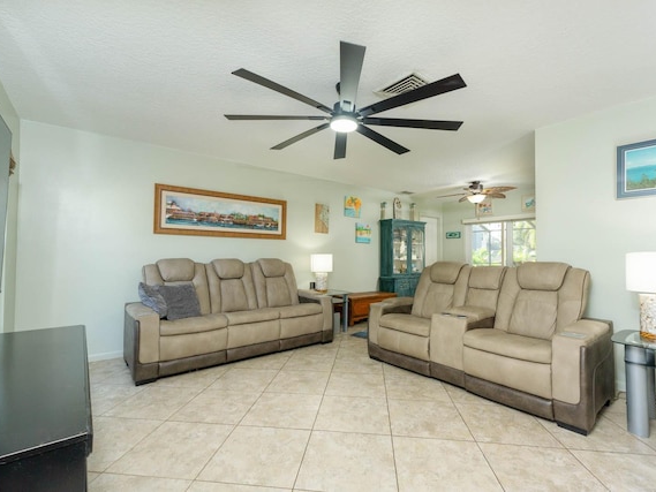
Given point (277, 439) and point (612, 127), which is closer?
point (277, 439)

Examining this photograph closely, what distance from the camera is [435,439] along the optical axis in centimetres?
196

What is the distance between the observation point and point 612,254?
8.77ft

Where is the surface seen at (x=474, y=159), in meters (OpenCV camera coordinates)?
(1.84, -1.08, 4.01)

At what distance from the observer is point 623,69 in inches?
82.9

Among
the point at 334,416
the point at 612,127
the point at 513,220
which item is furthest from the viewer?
the point at 513,220

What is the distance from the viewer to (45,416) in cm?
86

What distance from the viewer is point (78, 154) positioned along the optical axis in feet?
11.0

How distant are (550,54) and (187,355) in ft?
11.8

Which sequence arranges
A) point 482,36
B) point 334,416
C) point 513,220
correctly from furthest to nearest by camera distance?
point 513,220 → point 334,416 → point 482,36

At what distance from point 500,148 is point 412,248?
2.97 meters

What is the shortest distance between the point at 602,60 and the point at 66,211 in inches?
181

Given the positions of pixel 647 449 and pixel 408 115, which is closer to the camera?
pixel 647 449

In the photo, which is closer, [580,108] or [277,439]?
[277,439]

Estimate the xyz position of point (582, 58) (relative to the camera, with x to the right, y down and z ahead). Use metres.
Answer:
(1.60, -1.18, 1.99)

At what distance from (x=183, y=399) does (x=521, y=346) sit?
257cm

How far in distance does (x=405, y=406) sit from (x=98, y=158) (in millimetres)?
3780

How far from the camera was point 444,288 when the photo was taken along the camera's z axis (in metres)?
3.51

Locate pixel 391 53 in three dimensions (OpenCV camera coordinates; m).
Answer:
(0.39, -1.17, 1.96)

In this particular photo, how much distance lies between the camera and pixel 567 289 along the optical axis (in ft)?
8.66

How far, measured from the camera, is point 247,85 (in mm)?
2365

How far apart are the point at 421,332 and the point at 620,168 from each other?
2.15 meters

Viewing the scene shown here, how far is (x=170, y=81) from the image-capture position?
2347mm
